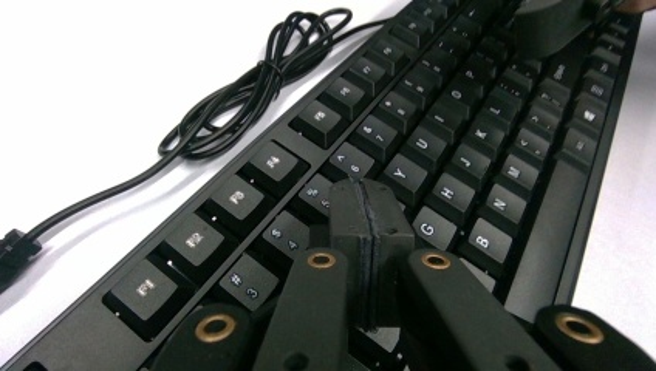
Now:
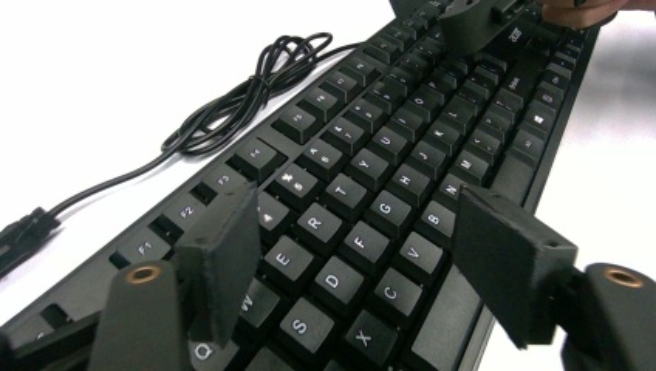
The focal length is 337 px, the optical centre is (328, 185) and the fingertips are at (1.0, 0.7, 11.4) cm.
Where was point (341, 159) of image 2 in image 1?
[372, 168]
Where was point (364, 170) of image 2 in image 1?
[400, 182]
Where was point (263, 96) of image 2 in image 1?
[276, 85]
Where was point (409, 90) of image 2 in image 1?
[444, 80]
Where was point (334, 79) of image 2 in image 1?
[359, 67]
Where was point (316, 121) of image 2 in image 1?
[341, 120]
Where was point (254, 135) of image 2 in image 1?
[270, 137]
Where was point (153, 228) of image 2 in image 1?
[154, 260]
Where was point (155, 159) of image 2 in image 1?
[154, 166]
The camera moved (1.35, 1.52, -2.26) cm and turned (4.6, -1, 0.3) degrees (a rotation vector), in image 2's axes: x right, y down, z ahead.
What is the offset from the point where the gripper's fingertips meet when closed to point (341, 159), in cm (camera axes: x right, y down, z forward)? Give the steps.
Same point in image 1: (372, 168)
Lens distortion: small
Without the rotation = (372, 168) rotated by (-4.6, 1, -0.3) degrees = (378, 195)
Parallax in x = 378 - 341 = 37 px
Pixels from centre = 378 - 328 = 50 px
Depth = (focal length * move right - pixels from centre * move ahead) / parallax = (337 * 1.35 - 50 * (-2.26)) / 37 = (454.95 - (-113)) / 37 = 567.95 / 37 = 15.4 cm
Right of the camera = (x - centre x) * depth / focal length = (341 - 328) * 15.4 / 337 = 0.6 cm
Down from the camera = (y - centre y) * depth / focal length = (159 - 185) * 15.4 / 337 = -1.2 cm
From the fingertips = (right, down, depth) - fingertips = (0.6, -1.2, 15.4) - (1.0, 0.7, 11.4) = (-0.4, -1.9, 4.0) cm
Between the fingers? no
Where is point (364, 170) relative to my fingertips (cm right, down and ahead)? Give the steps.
Same point in image 1: (400, 182)
Lens distortion: small
Without the rotation = (400, 182) rotated by (-4.6, 1, -0.3) degrees = (406, 209)
Parallax in x = 406 - 364 = 42 px
Pixels from centre = 406 - 328 = 78 px
Depth = (focal length * move right - pixels from centre * move ahead) / parallax = (337 * 1.35 - 78 * (-2.26)) / 42 = (454.95 - (-176.28)) / 42 = 631.23 / 42 = 15.0 cm
Right of the camera = (x - centre x) * depth / focal length = (364 - 328) * 15.0 / 337 = 1.6 cm
Down from the camera = (y - centre y) * depth / focal length = (170 - 185) * 15.0 / 337 = -0.7 cm
From the fingertips = (right, down, depth) - fingertips = (1.6, -0.7, 15.0) - (1.0, 0.7, 11.4) = (0.6, -1.4, 3.6) cm
Between the fingers? no
